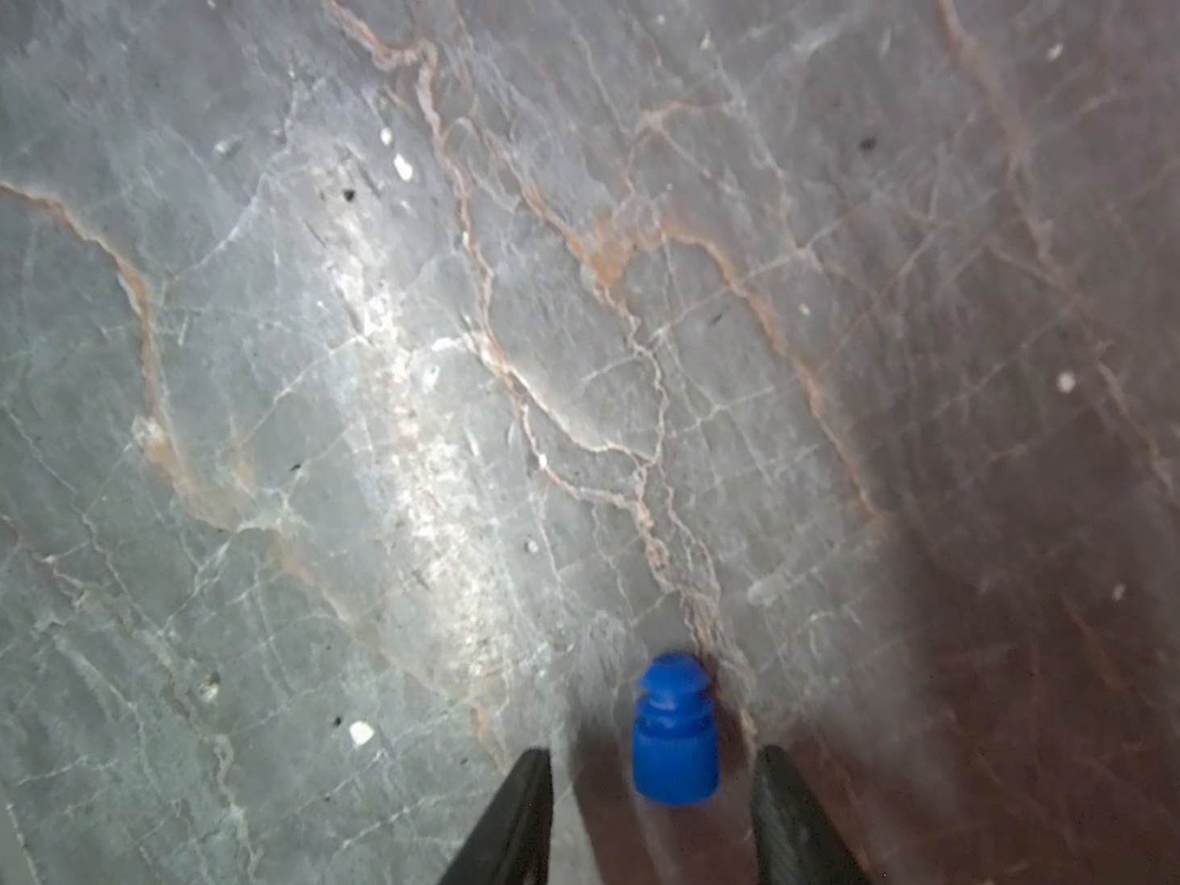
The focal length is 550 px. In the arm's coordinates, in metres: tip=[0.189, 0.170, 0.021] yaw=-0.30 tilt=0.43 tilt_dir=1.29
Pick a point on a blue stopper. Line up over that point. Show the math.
Blue stopper: pixel (677, 731)
Spot straight below the gripper: (647, 792)
Error right in the image ≈ 0.004 m
Error up in the image ≈ 0.010 m
Image right, in the arm's axes = (cos(yaw), sin(yaw)) = (cos(-0.30), sin(-0.30)) = (0.955, -0.296)
Image up, in the arm's axes = (-sin(yaw), cos(yaw)) = (0.296, 0.955)
Move = error right × image right + error up × image up = 0.004 × (0.955, -0.296) + 0.010 × (0.296, 0.955) = (0.007, 0.008) m
New position = tip + move = (0.189, 0.170) + (0.007, 0.008) = (0.196, 0.178) m
Distance to move = √(0.007² + 0.008²) = 0.011 m
Lined up before moving (within 0.02 m)? 0.011 < 0.02, so yes
